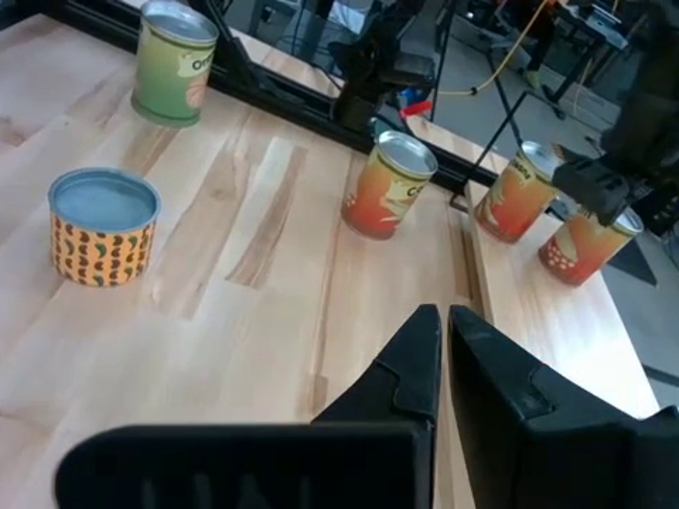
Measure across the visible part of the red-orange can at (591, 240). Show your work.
True size ≈ 6.5 cm
Edge pixels: (571, 218), (608, 259)
Size in pixels = √((608 - 571)² + (259 - 218)²) = 55 px
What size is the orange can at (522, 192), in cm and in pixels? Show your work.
True size ≈ 11.3 cm
Edge pixels: (493, 233), (552, 151)
Size in pixels = √((552 - 493)² + (233 - 151)²) = 101 px
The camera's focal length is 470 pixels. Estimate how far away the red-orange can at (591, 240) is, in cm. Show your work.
Depth = focal length · true size / size in pixels = 470 · 6.5 / 55 = 55.5 cm
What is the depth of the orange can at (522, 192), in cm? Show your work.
Depth = focal length · true size / size in pixels = 470 · 11.3 / 101 = 52.6 cm
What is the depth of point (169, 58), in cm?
42.8
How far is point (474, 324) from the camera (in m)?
0.094
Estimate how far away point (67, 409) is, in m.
0.267
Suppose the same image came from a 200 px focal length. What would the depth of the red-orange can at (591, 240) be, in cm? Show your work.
Depth = focal length · true size / size in pixels = 200 · 6.5 / 55 = 23.6 cm
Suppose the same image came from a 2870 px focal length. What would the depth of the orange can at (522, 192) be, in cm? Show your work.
Depth = focal length · true size / size in pixels = 2870 · 11.3 / 101 = 321.1 cm
